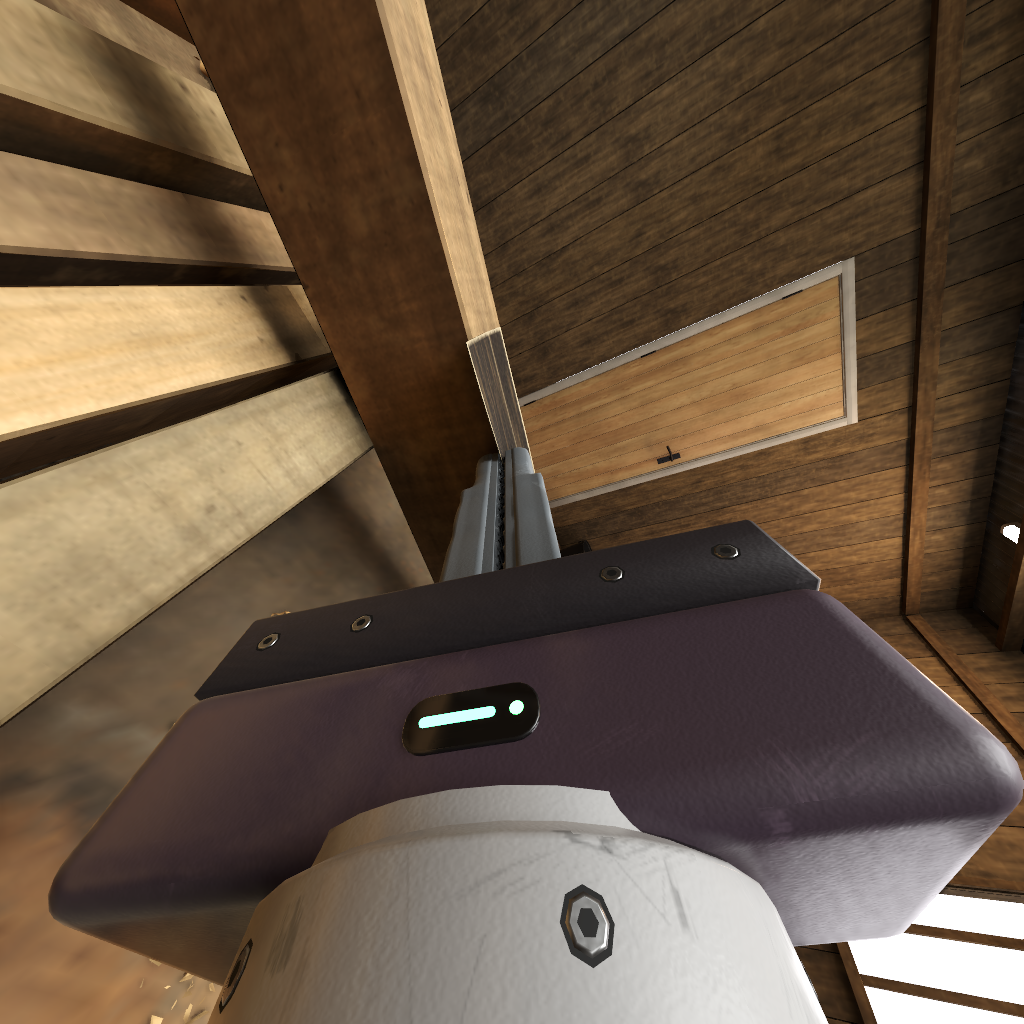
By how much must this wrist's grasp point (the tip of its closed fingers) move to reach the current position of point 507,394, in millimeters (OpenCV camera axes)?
(0, -45, 16)

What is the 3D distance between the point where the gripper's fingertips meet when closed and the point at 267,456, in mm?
103

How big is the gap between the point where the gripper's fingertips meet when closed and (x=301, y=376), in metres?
0.166

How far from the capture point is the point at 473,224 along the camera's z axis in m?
0.177

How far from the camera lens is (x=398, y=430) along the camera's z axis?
0.191 m

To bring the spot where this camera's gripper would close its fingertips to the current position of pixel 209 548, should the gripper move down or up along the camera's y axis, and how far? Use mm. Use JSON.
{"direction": "down", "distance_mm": 32}

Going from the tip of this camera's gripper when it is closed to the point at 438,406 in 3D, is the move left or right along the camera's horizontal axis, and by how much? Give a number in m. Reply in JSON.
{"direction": "left", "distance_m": 0.034}

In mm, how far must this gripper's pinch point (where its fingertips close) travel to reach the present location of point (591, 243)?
2352

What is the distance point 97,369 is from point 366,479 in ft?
0.591

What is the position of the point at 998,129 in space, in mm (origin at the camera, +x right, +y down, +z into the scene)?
(2016, -1585, 1507)

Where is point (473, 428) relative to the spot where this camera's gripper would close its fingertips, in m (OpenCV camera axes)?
(-0.017, -0.022, -0.003)

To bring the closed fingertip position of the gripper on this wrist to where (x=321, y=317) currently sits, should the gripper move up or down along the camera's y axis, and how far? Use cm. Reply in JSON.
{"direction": "up", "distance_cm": 7.0}

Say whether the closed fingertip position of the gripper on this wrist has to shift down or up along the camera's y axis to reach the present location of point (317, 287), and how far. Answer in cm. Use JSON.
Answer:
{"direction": "up", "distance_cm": 8.0}

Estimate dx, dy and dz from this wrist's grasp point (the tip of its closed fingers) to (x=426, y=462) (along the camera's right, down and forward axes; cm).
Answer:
(-4.4, -0.7, 1.3)

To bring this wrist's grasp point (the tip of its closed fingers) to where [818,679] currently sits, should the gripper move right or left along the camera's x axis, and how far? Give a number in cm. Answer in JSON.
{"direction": "right", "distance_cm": 3.9}

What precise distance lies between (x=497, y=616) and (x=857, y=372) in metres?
2.897

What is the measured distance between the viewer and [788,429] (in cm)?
228.7

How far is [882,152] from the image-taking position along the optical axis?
63.17 inches

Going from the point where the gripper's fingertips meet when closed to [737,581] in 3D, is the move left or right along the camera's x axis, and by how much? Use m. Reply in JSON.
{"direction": "right", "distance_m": 0.039}

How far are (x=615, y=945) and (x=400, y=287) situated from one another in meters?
0.189
